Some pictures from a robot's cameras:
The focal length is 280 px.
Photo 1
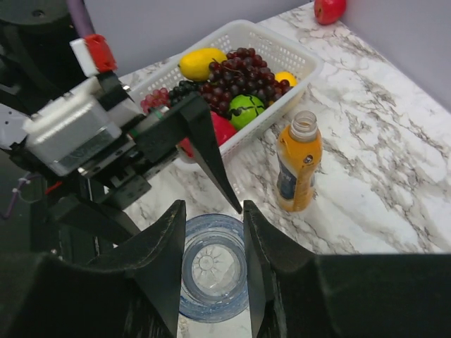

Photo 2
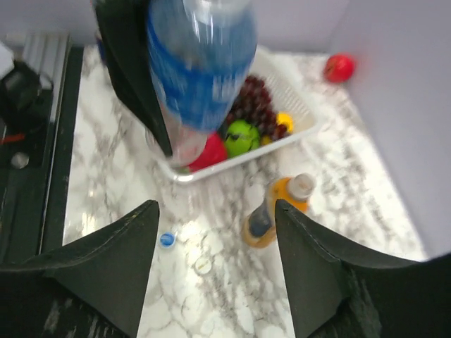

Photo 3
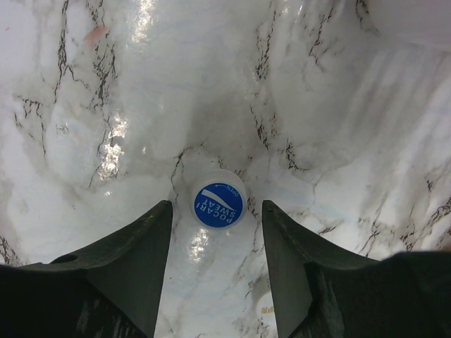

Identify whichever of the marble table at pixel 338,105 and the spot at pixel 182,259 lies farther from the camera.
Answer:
The spot at pixel 182,259.
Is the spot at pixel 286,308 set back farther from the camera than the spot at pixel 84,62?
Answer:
No.
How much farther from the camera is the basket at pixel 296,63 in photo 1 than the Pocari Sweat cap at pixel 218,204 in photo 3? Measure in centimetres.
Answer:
43.2 centimeters.
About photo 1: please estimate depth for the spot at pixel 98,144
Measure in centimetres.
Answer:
15.3 centimeters.
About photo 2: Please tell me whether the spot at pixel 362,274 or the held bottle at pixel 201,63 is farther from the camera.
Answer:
The held bottle at pixel 201,63.
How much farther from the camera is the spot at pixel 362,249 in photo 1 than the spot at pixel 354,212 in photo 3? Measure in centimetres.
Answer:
28.2 centimeters.
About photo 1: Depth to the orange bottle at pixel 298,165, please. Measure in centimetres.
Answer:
35.4 centimeters.
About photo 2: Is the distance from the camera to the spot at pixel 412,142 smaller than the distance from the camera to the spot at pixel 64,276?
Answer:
No.
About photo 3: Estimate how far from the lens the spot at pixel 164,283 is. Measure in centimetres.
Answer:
17.0 centimeters.
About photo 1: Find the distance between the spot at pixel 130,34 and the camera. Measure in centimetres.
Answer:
72.8 centimeters.
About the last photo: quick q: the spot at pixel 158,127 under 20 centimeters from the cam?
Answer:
Yes.
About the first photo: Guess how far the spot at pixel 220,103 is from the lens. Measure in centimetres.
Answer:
53.4 centimeters.
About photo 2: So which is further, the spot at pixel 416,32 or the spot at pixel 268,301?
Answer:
The spot at pixel 416,32.
